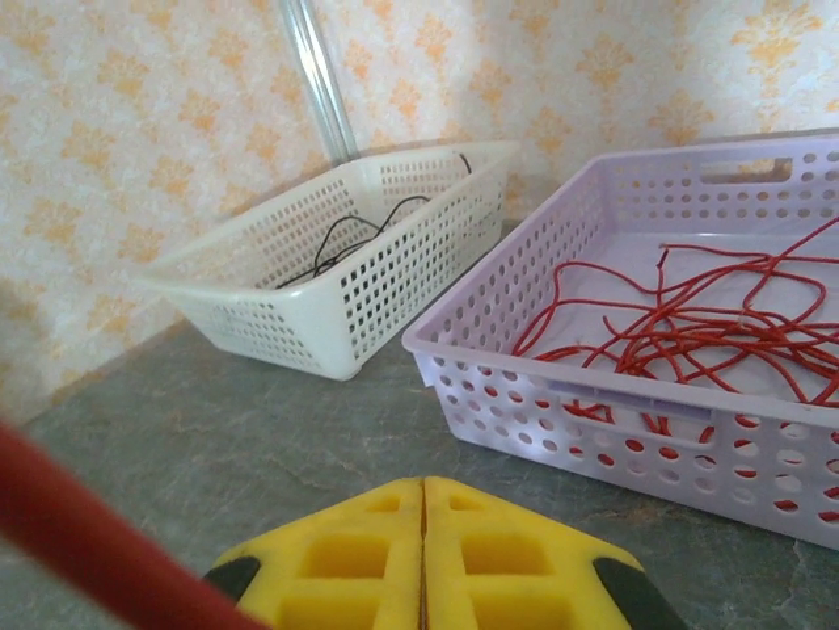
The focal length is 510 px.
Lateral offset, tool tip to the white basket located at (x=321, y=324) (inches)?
Approximately 2.9 in to the left.
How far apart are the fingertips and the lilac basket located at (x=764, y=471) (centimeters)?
I estimate 17.8 cm.
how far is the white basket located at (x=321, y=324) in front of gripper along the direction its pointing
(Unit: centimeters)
About 25.9 cm.
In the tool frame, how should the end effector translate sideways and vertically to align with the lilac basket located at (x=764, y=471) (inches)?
It's 5.4 in to the right and 2.9 in down in the gripper's frame.
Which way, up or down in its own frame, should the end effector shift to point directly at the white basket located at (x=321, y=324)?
It's down.
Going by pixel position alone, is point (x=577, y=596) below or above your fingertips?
Point (x=577, y=596) appears below the fingertips in the picture.
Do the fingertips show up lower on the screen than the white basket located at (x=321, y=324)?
Yes.
